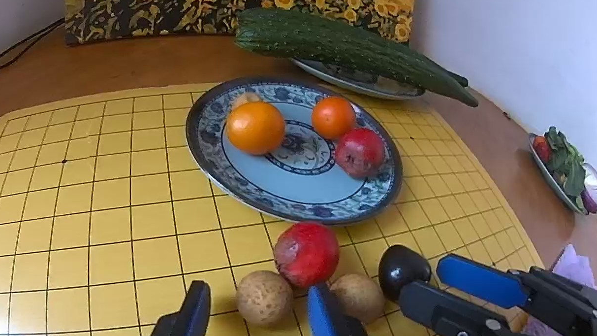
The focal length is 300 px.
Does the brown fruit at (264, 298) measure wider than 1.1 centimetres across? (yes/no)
Yes
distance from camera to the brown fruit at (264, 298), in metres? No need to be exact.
0.12 metres
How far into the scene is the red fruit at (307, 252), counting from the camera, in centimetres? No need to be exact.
13 centimetres
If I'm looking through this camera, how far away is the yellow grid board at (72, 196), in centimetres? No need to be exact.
15 centimetres
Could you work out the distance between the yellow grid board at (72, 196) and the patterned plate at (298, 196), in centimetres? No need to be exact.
13 centimetres
